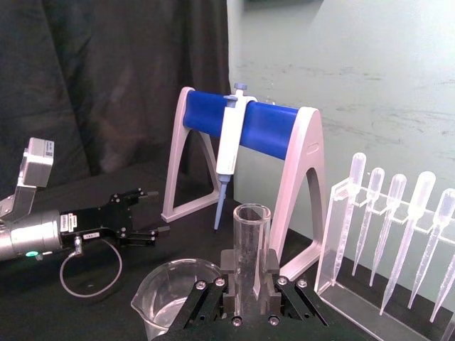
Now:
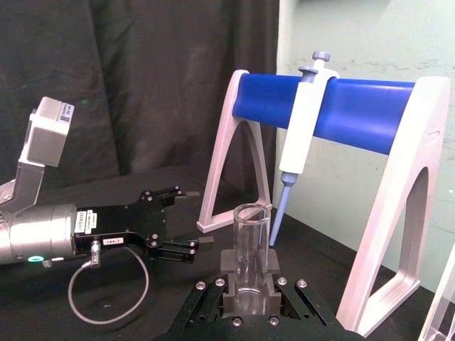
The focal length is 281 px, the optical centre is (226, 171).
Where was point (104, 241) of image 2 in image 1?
[84, 236]
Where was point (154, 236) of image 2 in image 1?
[123, 229]
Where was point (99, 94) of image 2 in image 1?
[65, 105]
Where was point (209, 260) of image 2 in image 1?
[168, 244]
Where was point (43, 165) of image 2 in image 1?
[35, 187]
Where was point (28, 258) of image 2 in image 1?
[26, 254]
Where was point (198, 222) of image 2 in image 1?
[162, 214]
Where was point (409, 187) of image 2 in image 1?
[298, 183]
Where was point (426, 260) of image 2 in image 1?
[355, 229]
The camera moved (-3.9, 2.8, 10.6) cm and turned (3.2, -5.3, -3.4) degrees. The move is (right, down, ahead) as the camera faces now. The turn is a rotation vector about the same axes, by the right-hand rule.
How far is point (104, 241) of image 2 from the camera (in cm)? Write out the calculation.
Match in image 1: (84, 236)
Lens distortion: small
Corrected for the turn = (84, 236) rotated by (-3.2, 5.3, 3.4) degrees = (110, 242)
Parallax in x = 110 - 104 = 6 px, too small to triangulate
Depth ≈ 29.9 cm
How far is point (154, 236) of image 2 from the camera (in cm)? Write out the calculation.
Match in image 1: (123, 229)
Lens distortion: small
Corrected for the turn = (123, 229) rotated by (-3.2, 5.3, 3.4) degrees = (147, 238)
Parallax in x = 147 - 154 = -7 px, too small to triangulate
Depth ≈ 31.1 cm
